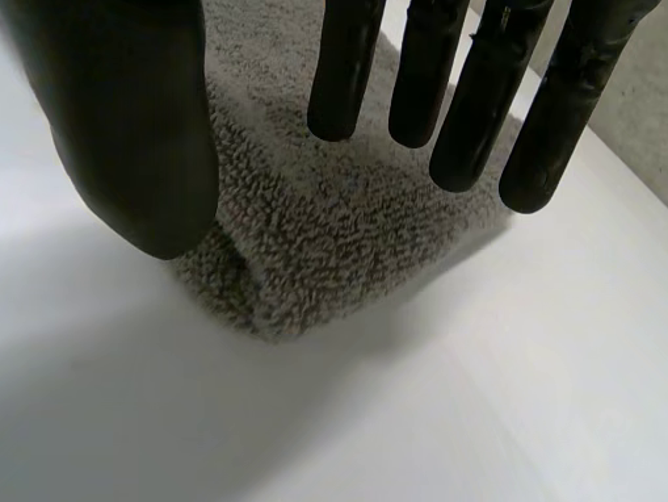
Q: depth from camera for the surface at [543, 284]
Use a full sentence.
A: From where the picture was taken, the surface at [543, 284] is about 275 mm away.
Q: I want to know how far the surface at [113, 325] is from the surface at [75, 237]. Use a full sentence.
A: Going straight from the surface at [113, 325] to the surface at [75, 237] covers 30 mm.
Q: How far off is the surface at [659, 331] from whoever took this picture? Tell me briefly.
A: The scene depth at the surface at [659, 331] is 326 mm.
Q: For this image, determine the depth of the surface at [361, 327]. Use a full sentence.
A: Measured from the camera, the surface at [361, 327] is 186 mm away.
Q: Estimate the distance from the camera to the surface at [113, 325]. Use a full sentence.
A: Measured from the camera, the surface at [113, 325] is 143 mm away.
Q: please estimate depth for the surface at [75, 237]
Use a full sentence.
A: Measured from the camera, the surface at [75, 237] is 153 mm away.
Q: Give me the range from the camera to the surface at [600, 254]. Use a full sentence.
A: From where the picture was taken, the surface at [600, 254] is about 355 mm away.
